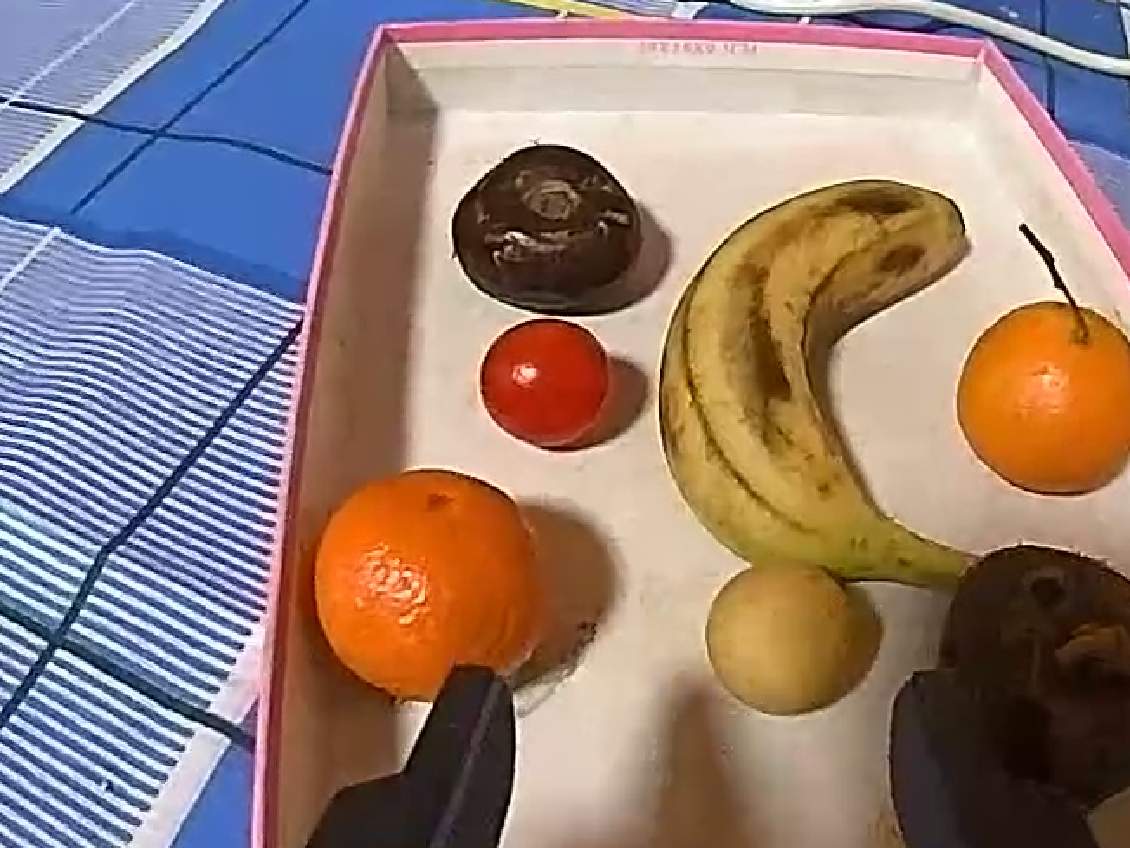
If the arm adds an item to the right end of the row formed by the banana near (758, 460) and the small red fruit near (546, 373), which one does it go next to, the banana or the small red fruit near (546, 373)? the banana
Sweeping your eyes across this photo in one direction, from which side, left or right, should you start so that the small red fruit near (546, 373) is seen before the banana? left
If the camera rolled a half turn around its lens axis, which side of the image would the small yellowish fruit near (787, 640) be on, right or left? left
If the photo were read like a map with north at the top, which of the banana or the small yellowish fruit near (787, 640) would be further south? the small yellowish fruit
